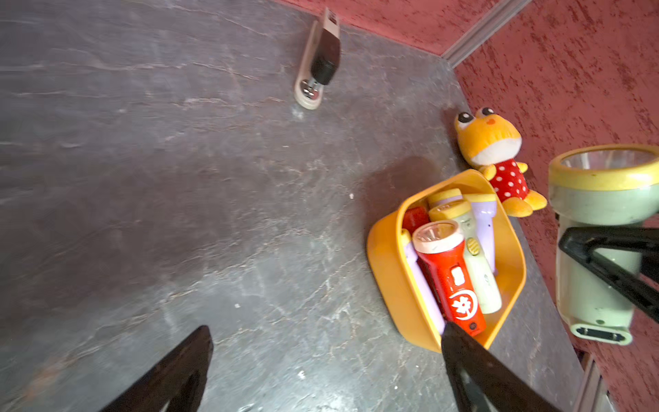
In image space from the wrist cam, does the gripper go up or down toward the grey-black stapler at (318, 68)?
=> up
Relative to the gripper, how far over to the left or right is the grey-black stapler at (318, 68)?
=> 0.4 inches to the left
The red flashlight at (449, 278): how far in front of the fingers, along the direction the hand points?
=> 4.5 inches
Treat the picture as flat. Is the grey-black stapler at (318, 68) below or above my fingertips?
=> above
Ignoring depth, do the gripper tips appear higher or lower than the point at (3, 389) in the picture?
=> higher
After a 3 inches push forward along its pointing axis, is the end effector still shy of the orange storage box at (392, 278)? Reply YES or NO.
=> YES
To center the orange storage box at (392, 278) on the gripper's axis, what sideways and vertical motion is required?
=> 2.6 inches to the right and 3.2 inches down
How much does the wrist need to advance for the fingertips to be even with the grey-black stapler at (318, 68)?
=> 9.1 inches
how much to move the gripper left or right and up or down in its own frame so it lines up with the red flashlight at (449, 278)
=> 4.9 inches to the right and 3.2 inches down
